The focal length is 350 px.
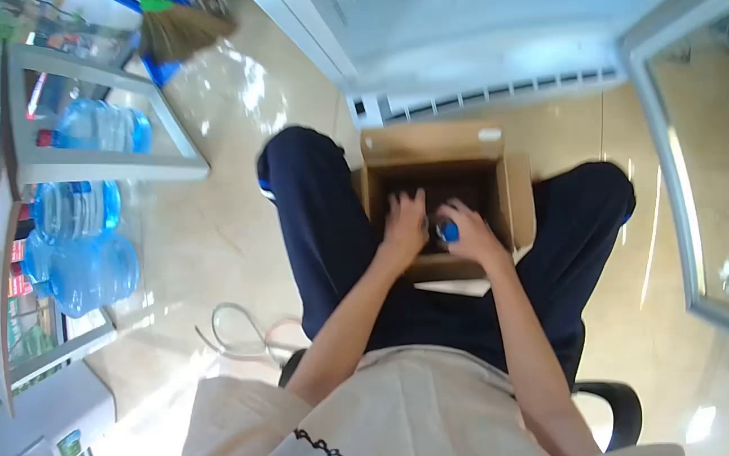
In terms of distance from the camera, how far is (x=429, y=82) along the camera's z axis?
59.2 cm

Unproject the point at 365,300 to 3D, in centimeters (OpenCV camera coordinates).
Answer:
(0.0, 9.8, 46.4)

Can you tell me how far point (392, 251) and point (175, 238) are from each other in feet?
3.047

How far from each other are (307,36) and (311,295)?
0.358m

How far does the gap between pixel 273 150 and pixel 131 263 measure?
978 mm

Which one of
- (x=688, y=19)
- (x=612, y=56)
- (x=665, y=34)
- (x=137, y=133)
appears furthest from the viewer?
(x=137, y=133)

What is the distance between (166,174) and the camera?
1082 mm

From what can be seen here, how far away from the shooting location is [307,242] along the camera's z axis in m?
0.484

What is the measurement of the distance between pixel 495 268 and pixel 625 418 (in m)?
0.356

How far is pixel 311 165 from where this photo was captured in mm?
494

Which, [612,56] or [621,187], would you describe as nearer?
[621,187]

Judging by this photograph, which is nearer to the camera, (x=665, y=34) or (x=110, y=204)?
(x=665, y=34)

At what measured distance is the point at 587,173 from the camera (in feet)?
1.484

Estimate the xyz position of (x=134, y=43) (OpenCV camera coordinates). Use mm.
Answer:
(-941, -713, 992)

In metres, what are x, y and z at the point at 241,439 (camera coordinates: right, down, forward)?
(-0.113, 0.177, 0.244)

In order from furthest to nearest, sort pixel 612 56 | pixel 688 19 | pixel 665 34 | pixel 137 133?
pixel 137 133
pixel 612 56
pixel 665 34
pixel 688 19

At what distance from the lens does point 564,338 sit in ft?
1.528

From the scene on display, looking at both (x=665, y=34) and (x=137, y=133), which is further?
(x=137, y=133)

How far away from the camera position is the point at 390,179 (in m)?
0.852

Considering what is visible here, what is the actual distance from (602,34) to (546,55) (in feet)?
0.512

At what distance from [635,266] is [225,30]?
1523mm

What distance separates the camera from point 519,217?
20.58 inches

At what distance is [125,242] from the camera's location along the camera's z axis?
3.566ft
